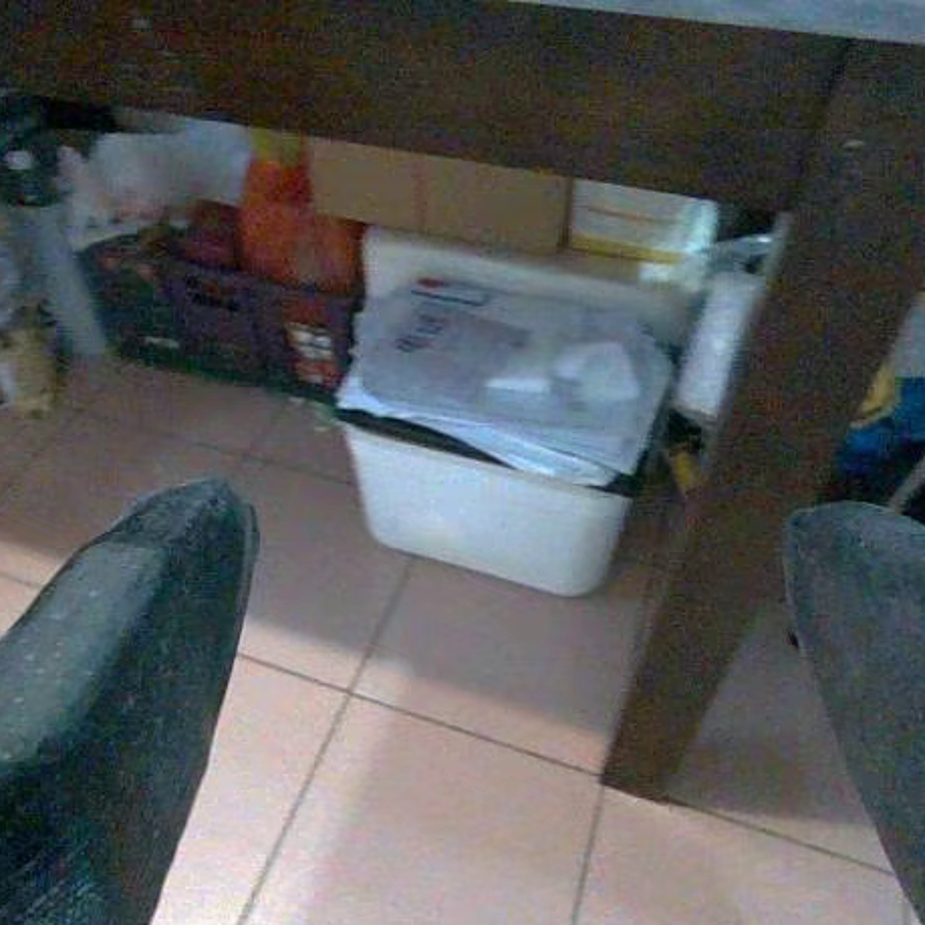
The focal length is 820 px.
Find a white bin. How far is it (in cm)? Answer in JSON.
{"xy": [539, 533], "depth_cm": 86.4}
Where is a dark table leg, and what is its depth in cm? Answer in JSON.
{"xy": [915, 111], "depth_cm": 30.3}
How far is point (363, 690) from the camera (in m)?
0.876
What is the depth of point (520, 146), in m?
0.369
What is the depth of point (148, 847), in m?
0.071
